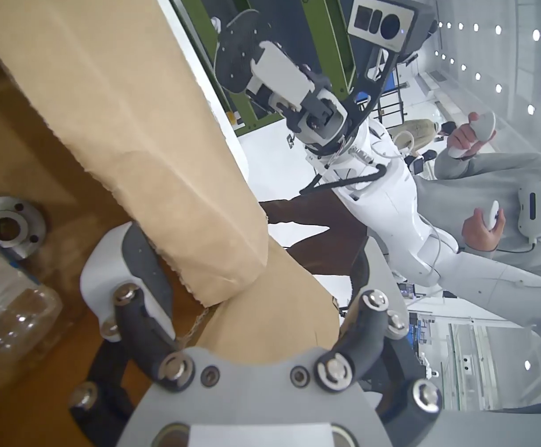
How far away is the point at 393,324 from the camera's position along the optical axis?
0.077 meters

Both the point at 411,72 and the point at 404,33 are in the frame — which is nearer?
the point at 404,33

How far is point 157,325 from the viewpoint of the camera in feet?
0.226

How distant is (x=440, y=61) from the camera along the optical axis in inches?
195.41

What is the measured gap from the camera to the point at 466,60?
163.30 inches

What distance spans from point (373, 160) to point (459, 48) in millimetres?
6602

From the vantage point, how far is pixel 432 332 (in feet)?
13.625

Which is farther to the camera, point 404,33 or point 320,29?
point 320,29

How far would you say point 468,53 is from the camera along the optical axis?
157.49 inches

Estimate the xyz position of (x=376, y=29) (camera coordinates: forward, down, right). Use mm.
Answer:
(177, -168, 92)

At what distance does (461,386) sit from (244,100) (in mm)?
5562

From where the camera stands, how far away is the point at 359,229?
2.507 feet

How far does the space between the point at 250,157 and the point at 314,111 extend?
1.484 metres

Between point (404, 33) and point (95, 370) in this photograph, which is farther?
point (404, 33)

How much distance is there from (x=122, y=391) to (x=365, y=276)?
0.342 ft

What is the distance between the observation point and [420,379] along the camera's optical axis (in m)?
0.065

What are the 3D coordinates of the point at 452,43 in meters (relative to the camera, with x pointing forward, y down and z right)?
(4.345, -3.934, 4.001)

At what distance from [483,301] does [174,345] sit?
596 millimetres

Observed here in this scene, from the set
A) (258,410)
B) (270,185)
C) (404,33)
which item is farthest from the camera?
(270,185)

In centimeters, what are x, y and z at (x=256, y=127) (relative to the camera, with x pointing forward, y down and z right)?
(80.5, -36.5, -5.2)

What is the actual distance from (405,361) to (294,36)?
1111 millimetres

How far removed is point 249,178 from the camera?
1564mm

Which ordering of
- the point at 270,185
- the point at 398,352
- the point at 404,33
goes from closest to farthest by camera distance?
1. the point at 398,352
2. the point at 404,33
3. the point at 270,185
